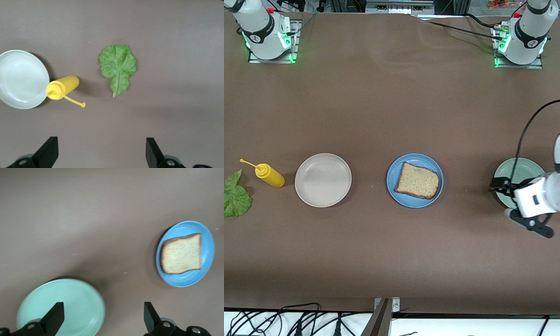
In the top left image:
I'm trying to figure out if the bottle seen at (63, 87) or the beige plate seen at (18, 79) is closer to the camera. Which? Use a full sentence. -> Comparing the bottle seen at (63, 87) with the beige plate seen at (18, 79), the nearer to the camera is the bottle.
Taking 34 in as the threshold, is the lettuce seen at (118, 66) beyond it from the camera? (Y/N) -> N
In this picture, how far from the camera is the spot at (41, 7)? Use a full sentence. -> Relative to the camera, the spot at (41, 7) sits at a depth of 47 cm.
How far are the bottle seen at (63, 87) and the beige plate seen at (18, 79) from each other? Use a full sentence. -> Between the bottle seen at (63, 87) and the beige plate seen at (18, 79), the distance is 24 cm.
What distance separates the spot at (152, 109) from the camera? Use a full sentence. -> In this image, the depth of the spot at (152, 109) is roughly 52 cm.
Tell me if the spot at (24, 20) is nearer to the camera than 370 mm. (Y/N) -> N
